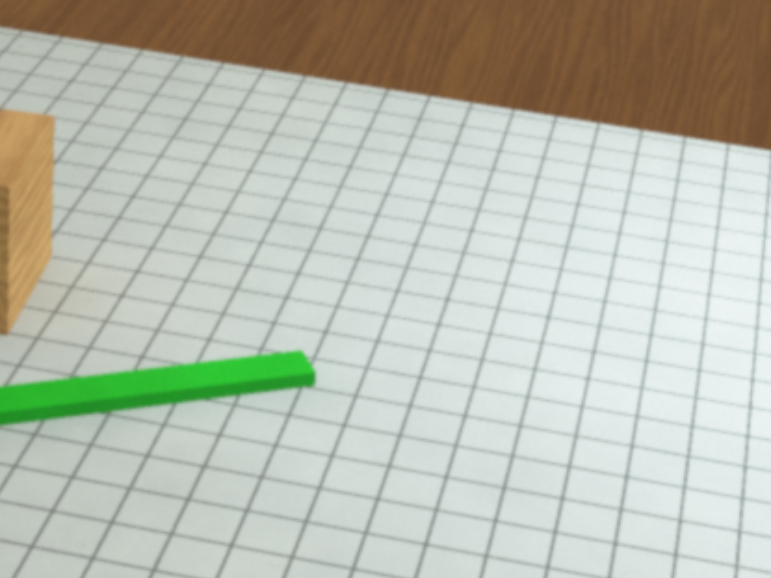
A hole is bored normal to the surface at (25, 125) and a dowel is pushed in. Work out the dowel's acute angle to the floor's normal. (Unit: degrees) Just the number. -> 0
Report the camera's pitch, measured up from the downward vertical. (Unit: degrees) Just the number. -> 60
